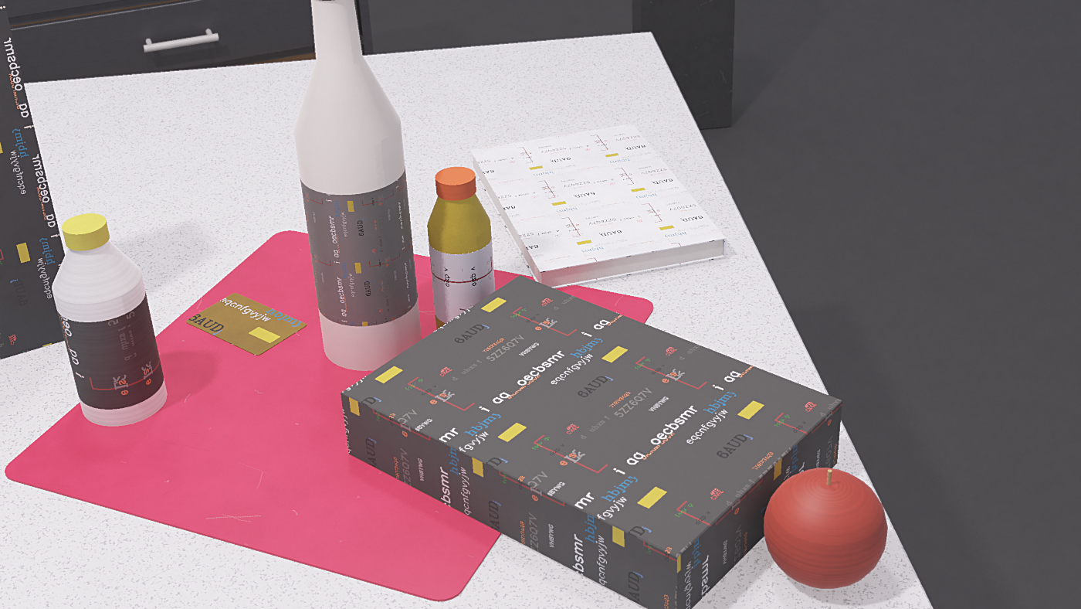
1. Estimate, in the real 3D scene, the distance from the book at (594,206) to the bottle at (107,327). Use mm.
444 millimeters.
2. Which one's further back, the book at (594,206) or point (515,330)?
The book at (594,206).
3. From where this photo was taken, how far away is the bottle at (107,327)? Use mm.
1035 millimeters.
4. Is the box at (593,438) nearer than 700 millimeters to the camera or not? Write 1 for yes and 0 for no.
0
